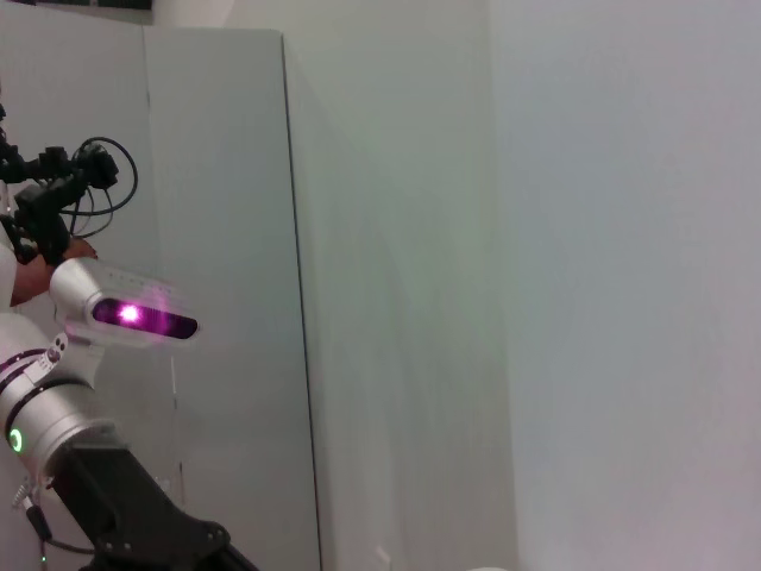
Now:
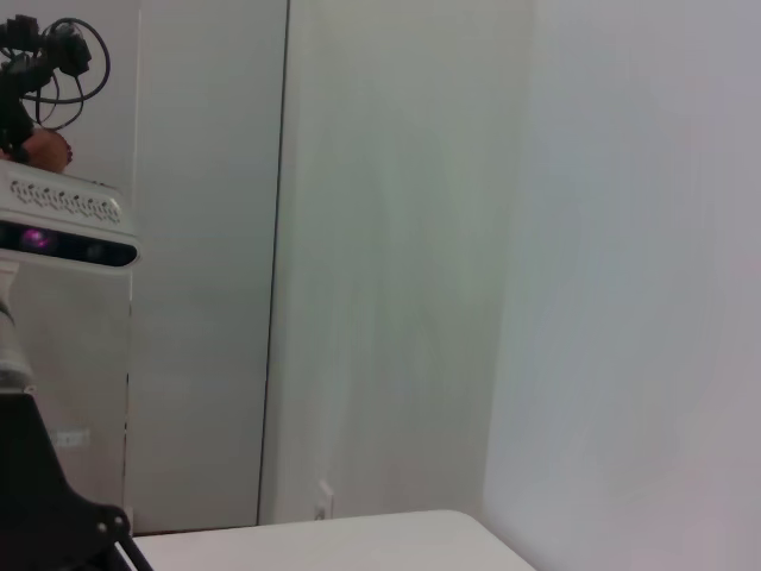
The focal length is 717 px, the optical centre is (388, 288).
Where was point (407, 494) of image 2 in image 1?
[455, 546]
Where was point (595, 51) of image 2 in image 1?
[553, 130]
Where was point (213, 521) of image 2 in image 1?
out of view
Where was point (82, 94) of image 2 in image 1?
[111, 205]
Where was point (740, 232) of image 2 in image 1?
[695, 282]
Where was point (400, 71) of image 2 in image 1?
[395, 148]
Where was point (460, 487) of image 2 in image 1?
[502, 534]
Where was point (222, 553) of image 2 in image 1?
out of view
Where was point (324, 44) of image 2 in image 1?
[325, 128]
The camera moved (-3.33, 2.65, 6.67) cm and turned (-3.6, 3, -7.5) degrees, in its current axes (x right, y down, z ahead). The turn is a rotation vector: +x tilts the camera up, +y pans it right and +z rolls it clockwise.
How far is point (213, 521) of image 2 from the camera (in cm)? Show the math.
In image 1: out of view, so can't triangulate
Estimated depth ≈ 164.5 cm
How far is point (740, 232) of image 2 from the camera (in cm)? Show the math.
In image 1: (695, 282)
Lens distortion: small
Corrected for the turn = (695, 282) rotated by (3.6, -3, 7.5) degrees = (653, 275)
Shift in x = 653 - 740 = -87 px
Pixels from centre = 653 - 388 = 265 px
Depth = (focal length · move right - pixels from centre · move ahead) / shift = (717 · (-3.33) - 265 · 6.67) / (-87) = (-2387.61 - 1767.55) / (-87) = -4155.16 / (-87) = 47.8 cm
